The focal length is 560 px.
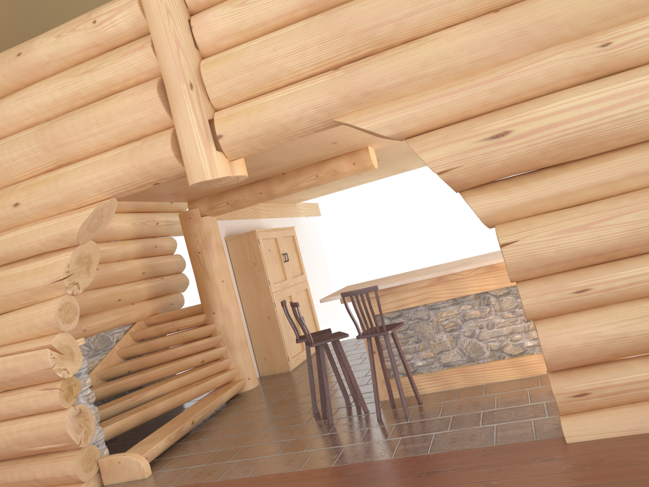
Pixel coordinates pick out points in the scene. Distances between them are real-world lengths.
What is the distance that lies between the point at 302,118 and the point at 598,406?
3.14 m

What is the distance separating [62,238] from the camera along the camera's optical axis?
17.8 feet

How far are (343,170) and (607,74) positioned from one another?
14.2 feet

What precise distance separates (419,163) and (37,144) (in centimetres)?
765

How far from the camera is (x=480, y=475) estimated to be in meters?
3.85

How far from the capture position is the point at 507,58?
415cm

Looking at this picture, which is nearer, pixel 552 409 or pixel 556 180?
pixel 556 180

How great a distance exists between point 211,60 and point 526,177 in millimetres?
2769

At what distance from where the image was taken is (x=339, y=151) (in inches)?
300

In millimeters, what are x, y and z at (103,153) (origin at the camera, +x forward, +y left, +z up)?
(5261, 2068, 839)

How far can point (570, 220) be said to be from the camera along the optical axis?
4.01 metres

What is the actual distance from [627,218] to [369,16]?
2402mm

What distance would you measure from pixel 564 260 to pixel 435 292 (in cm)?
206

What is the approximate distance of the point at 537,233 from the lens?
13.3ft

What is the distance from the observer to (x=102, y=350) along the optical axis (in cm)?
805

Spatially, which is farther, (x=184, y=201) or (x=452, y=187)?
(x=184, y=201)

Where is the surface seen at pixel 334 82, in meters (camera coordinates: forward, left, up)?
(4.48, -0.08, 1.29)

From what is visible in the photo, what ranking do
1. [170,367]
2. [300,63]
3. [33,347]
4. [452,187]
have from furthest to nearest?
[170,367] > [33,347] > [300,63] > [452,187]

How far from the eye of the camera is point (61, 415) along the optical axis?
550cm

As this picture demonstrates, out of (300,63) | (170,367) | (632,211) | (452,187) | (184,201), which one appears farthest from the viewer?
(184,201)

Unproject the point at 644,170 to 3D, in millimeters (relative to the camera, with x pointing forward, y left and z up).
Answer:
(3928, -2234, 507)

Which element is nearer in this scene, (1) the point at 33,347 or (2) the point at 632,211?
(2) the point at 632,211

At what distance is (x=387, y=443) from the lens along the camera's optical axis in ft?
16.1
